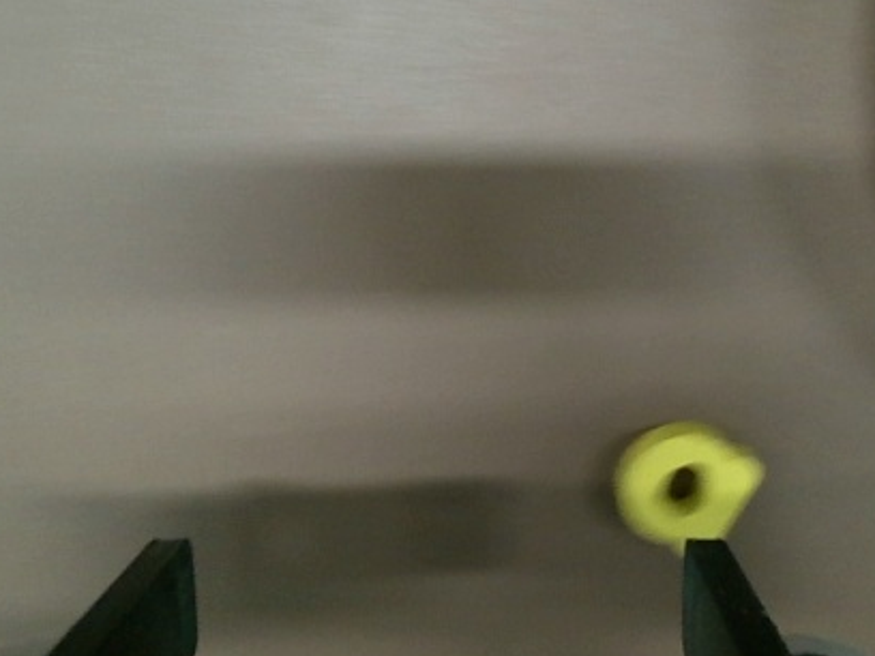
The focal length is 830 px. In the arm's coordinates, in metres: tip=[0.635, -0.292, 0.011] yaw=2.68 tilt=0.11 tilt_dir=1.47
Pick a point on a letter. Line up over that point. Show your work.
Letter: pixel (685, 483)
Where the gripper would land: (443, 504)
Offset right in the image ≈ 0.054 m
Offset up in the image ≈ 0.004 m
Image right, in the arm's axes = (cos(yaw), sin(yaw)) = (cos(2.68), sin(2.68)) = (-0.895, 0.445)
Image up, in the arm's axes = (-sin(yaw), cos(yaw)) = (-0.445, -0.895)
Move = offset right * image right + offset up * image up = 0.054 * (-0.895, 0.445) + 0.004 * (-0.445, -0.895) = (-0.050, 0.020) m
New position = tip + move = (0.635, -0.292) + (-0.050, 0.020) = (0.585, -0.272) m
Distance to move = sqrt((-0.050)^2 + 0.020^2) = 0.054 m
Lined up before the move (within 0.02 m)? 0.054 >= 0.02, so no
